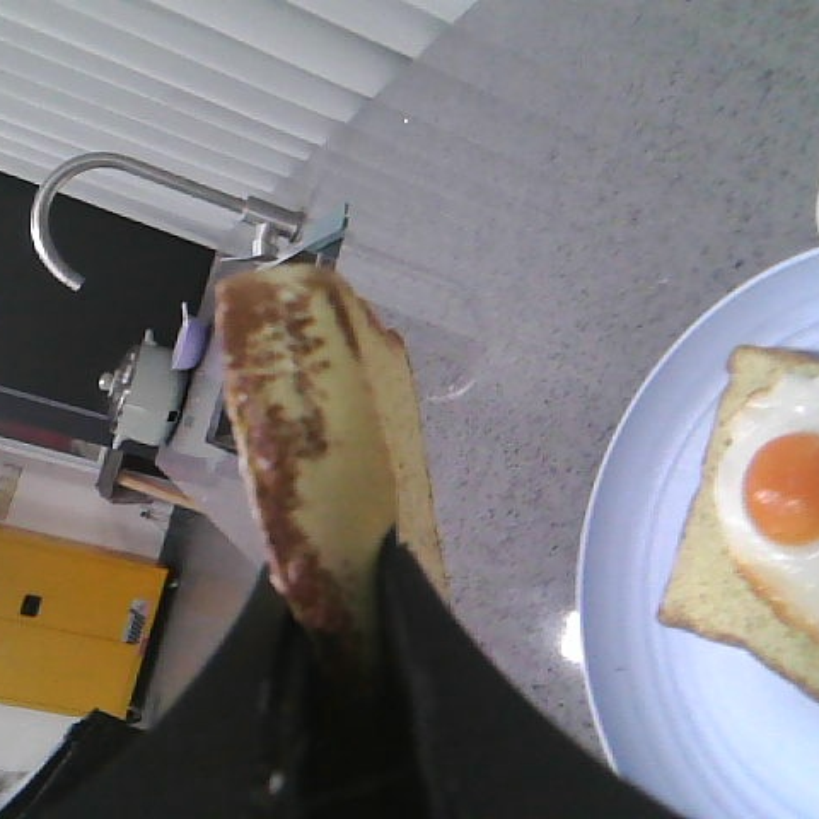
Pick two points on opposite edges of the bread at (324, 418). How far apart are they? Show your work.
True size ≈ 4.9 cm
Opposite edges: (289, 267), (376, 638)
Apparent size = √((376 − 289)² + (638 − 267)²) = 381 px
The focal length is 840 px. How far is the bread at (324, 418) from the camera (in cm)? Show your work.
Distance from the camera = focal length × true size / apparent size = 840 × 4.9 / 381 = 10.8 cm
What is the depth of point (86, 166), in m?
1.233
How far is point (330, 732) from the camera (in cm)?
9.8
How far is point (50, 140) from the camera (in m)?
1.662
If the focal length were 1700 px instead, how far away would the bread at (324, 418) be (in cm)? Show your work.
Distance from the camera = focal length × true size / apparent size = 1700 × 4.9 / 381 = 21.9 cm
